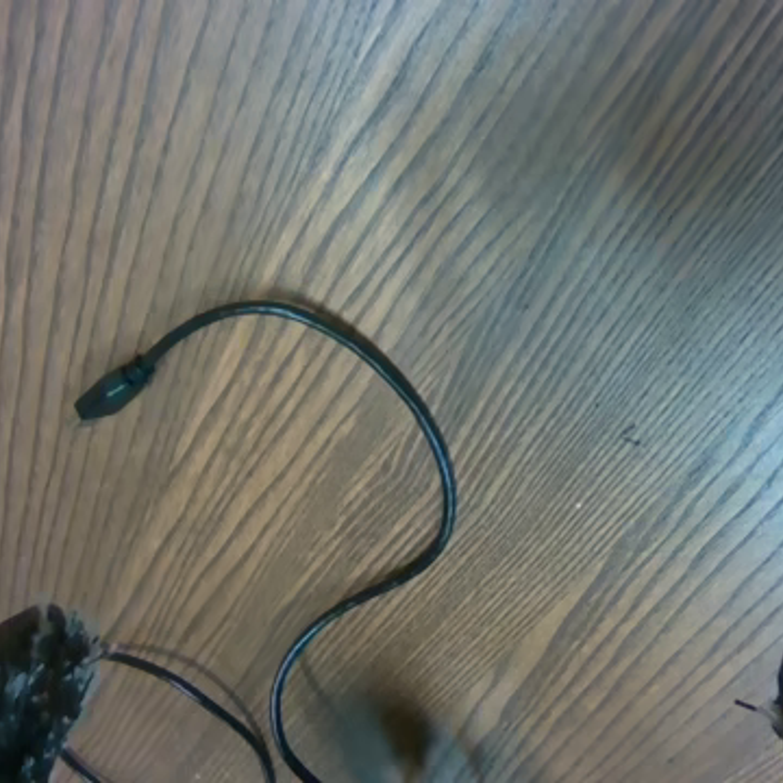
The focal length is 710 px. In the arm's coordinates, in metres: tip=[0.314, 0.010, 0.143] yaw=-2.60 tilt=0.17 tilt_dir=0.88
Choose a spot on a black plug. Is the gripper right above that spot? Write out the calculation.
Black plug: pixel (122, 381)
Spot straight below the gripper: (520, 277)
Error right in the image ≈ -0.153 m
Error up in the image ≈ -0.051 m
Image right, in the arm's axes = (cos(yaw), sin(yaw)) = (cos(-2.60), sin(-2.60)) = (-0.857, -0.516)
Image up, in the arm's axes = (-sin(yaw), cos(yaw)) = (0.516, -0.857)
Move = error right × image right + error up × image up = -0.153 × (-0.857, -0.516) + (-0.051) × (0.516, -0.857) = (0.105, 0.123) m
New position = tip + move = (0.314, 0.010) + (0.105, 0.123) = (0.419, 0.133) m
Distance to move = √(0.105² + 0.123²) = 0.162 m
Lined up (within 0.02 m)? 0.162 ≥ 0.02, so no
